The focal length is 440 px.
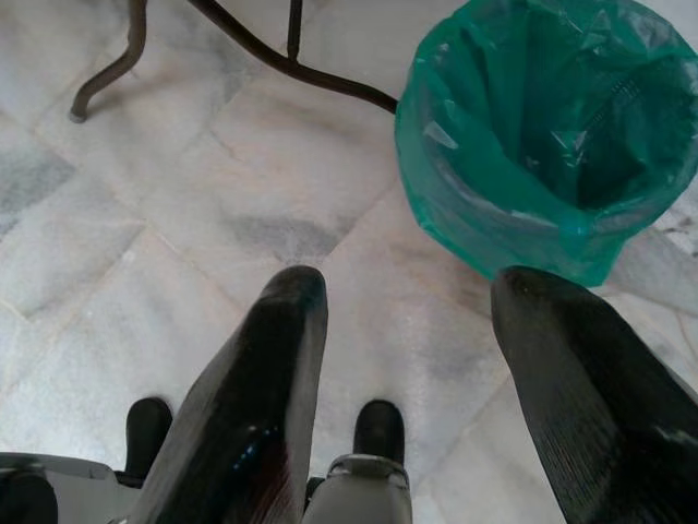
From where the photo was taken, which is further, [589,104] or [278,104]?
[278,104]

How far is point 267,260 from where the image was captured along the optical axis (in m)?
0.704

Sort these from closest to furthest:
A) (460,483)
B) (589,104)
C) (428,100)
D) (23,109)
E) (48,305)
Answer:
(428,100), (589,104), (460,483), (48,305), (23,109)

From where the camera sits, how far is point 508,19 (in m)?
0.452

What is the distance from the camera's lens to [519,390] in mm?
90

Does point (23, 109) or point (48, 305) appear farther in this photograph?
point (23, 109)

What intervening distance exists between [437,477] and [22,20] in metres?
1.143

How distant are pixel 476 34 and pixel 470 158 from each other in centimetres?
13.5

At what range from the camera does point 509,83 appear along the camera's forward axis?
0.481 metres

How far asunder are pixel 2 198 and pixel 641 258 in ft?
3.523

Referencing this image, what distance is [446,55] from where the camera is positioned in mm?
433

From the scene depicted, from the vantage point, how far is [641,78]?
455 millimetres

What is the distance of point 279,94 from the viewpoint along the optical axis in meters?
0.766

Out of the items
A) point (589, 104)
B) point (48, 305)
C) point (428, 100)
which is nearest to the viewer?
point (428, 100)

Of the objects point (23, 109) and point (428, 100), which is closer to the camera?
point (428, 100)

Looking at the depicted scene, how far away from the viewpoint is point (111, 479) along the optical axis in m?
0.381

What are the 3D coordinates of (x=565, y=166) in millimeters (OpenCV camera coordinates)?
(290, -124, 587)

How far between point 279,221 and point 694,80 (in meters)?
0.544

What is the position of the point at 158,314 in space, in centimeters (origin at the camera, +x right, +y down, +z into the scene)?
(-30.4, 8.9, 69.9)

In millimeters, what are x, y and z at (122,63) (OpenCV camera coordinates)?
(-335, -288, 646)

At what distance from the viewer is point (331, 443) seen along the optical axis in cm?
64.1

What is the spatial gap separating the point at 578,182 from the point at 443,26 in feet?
0.935

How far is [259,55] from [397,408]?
1.726 feet
